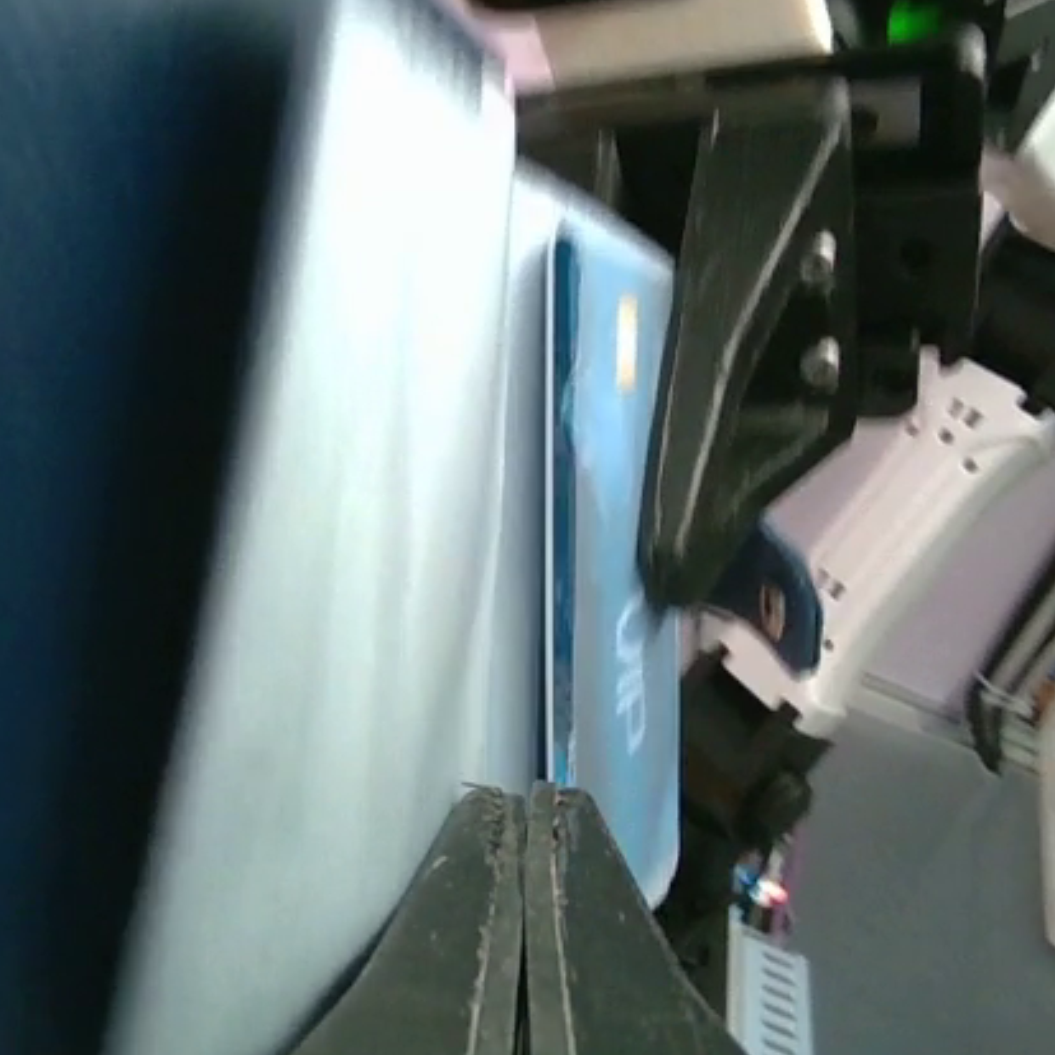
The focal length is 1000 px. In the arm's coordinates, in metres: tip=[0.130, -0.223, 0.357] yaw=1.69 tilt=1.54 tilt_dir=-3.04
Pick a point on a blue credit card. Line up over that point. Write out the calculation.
Blue credit card: pixel (615, 625)
Spot straight below the gripper: below the picture
Offset right in the picture ≈ 0.010 m
Offset up in the picture ≈ 0.034 m
Picture right, in the arm's axes = (cos(yaw), sin(yaw)) = (cos(1.69), sin(1.69)) = (-0.119, 0.993)
Picture up, in the arm's axes = (-sin(yaw), cos(yaw)) = (-0.993, -0.119)
Move = offset right * picture right + offset up * picture up = 0.010 * (-0.119, 0.993) + 0.034 * (-0.993, -0.119) = (-0.035, 0.006) m
New position = tip + move = (0.130, -0.223) + (-0.035, 0.006) = (0.095, -0.217) m
Distance to move = sqrt((-0.035)^2 + 0.006^2) = 0.036 m
Lined up before moving (within 0.02 m)? 0.036 >= 0.02, so no
